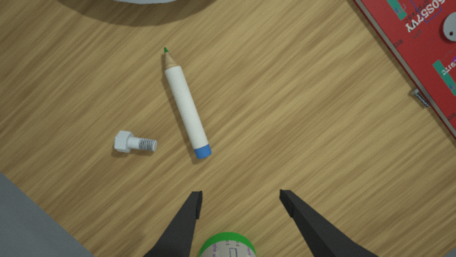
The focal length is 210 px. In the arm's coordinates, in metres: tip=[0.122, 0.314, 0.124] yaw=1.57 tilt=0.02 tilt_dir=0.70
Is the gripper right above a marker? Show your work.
Marker: at (186, 106)
Where the gripper would land: (230, 146)
Error right in the image ≈ -0.043 m
Error up in the image ≈ 0.043 m
Image right, in the arm's axes = (cos(yaw), sin(yaw)) = (cos(1.57), sin(1.57)) = (0.001, 1.000)
Image up, in the arm's axes = (-sin(yaw), cos(yaw)) = (-1.000, 0.001)
Move = error right · image right + error up · image up = -0.043 · (0.001, 1.000) + 0.043 · (-1.000, 0.001) = (-0.043, -0.043) m
Target = tip + move = (0.122, 0.314) + (-0.043, -0.043) = (0.079, 0.271) m
Length of the move = √((-0.043)² + (-0.043)²) = 0.061 m
Lined up (within 0.02 m)? 0.061 ≥ 0.02, so no
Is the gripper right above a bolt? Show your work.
Bolt: at (132, 142)
Where the gripper would land: (230, 146)
Error right in the image ≈ -0.098 m
Error up in the image ≈ 0.009 m
Image right, in the arm's axes = (cos(yaw), sin(yaw)) = (cos(1.57), sin(1.57)) = (0.001, 1.000)
Image up, in the arm's axes = (-sin(yaw), cos(yaw)) = (-1.000, 0.001)
Move = error right · image right + error up · image up = -0.098 · (0.001, 1.000) + 0.009 · (-1.000, 0.001) = (-0.009, -0.098) m
Target = tip + move = (0.122, 0.314) + (-0.009, -0.098) = (0.113, 0.216) m
Length of the move = √((-0.009)² + (-0.098)²) = 0.098 m
Lined up (within 0.02 m)? 0.098 ≥ 0.02, so no
